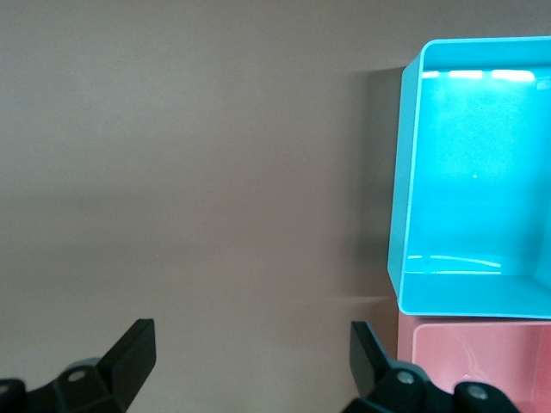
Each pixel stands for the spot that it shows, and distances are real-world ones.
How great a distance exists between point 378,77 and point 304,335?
0.407m

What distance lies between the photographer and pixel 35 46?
1.498 feet

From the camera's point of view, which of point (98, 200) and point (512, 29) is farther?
point (98, 200)

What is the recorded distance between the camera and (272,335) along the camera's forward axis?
0.550 m

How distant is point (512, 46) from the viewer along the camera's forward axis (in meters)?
0.346

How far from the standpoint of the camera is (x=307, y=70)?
1.452 ft

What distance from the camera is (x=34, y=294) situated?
1.833 ft

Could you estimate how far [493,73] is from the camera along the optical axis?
1.417 ft

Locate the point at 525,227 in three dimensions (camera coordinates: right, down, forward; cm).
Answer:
(35.9, 2.9, 47.7)

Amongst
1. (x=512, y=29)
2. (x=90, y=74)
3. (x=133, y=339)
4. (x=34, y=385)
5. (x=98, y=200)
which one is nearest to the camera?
(x=133, y=339)

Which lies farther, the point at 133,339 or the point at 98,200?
the point at 98,200

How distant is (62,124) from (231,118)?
25.0 cm

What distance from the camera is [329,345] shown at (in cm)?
54.9

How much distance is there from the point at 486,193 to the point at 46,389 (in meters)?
0.527

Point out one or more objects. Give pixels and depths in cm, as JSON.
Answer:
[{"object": "pink-red bin", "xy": [482, 366], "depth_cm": 53.9}]

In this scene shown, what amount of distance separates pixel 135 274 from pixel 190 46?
0.356 meters

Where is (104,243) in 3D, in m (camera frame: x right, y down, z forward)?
(-0.275, 0.057, 0.526)

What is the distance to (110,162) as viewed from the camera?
0.491 meters
